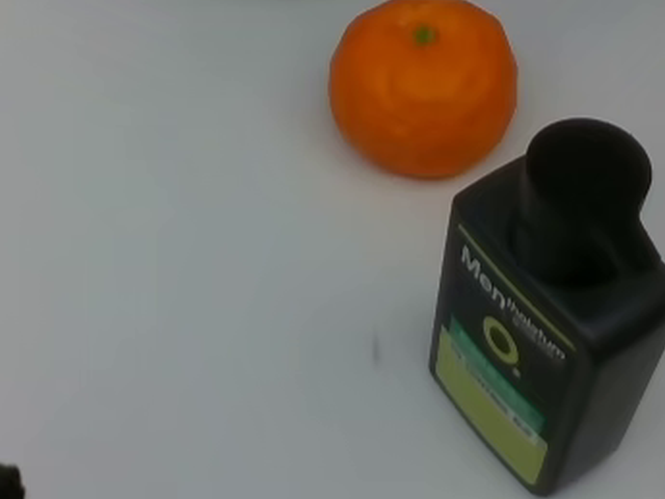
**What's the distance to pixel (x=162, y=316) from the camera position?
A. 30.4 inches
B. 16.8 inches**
B

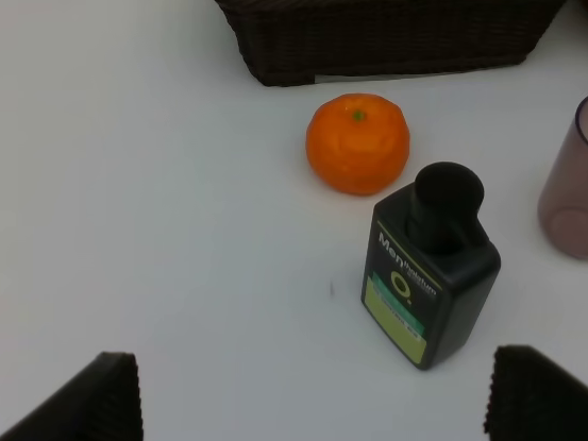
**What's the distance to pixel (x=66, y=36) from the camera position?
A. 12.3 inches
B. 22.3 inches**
B

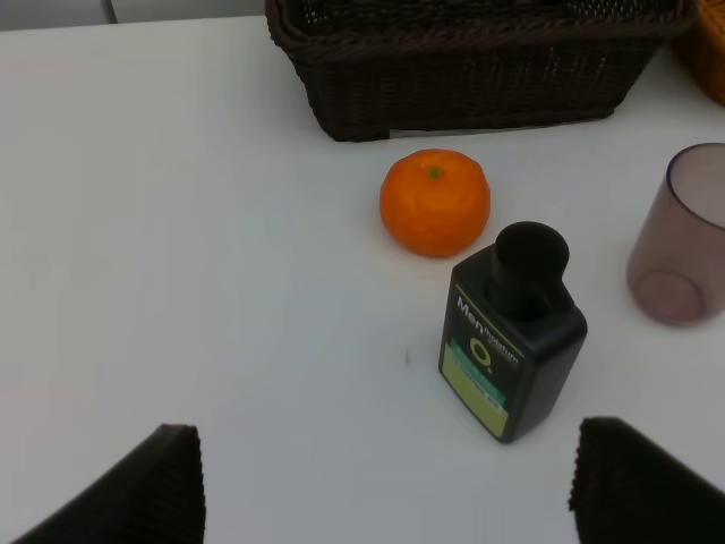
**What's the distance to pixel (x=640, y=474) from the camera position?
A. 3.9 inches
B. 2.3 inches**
A

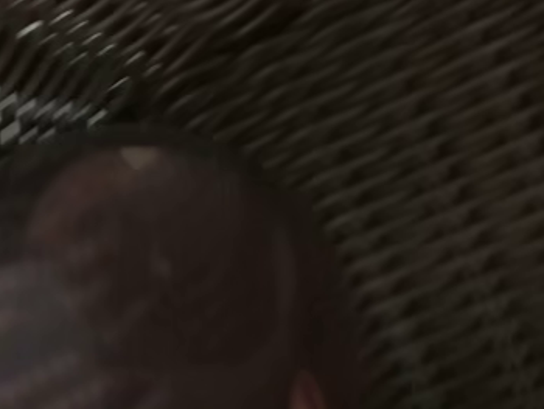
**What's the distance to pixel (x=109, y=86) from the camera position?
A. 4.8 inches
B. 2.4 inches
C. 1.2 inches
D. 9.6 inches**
D

